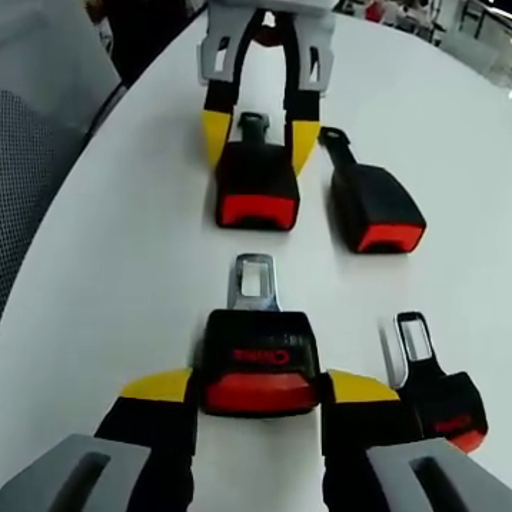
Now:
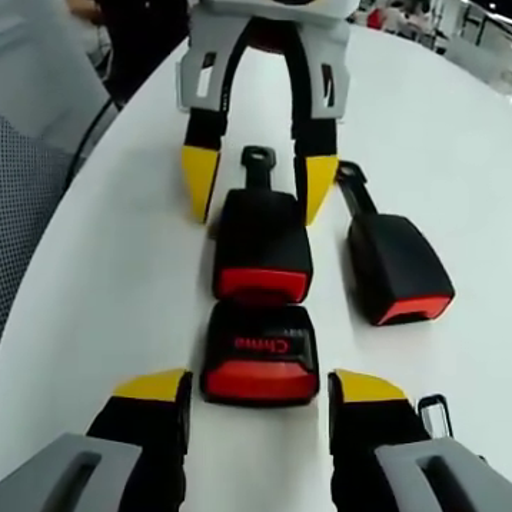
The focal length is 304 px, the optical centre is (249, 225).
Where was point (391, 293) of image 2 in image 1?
[367, 219]
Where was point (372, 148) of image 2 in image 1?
[358, 119]
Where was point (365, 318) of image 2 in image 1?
[346, 245]
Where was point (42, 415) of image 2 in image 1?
[55, 331]
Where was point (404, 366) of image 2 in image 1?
[382, 291]
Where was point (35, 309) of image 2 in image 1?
[55, 243]
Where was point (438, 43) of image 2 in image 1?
[436, 36]
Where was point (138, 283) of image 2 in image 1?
[149, 218]
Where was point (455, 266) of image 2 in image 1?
[432, 216]
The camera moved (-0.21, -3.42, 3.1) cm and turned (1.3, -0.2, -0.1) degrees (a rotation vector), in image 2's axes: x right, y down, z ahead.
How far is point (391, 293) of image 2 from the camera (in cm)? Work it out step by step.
In image 1: (367, 219)
Lens distortion: too large to triangulate
Estimated depth ≈ 14.0 cm
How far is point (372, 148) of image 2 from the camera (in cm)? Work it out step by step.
In image 1: (358, 119)
Lens distortion: too large to triangulate
Estimated depth ≈ 29.8 cm
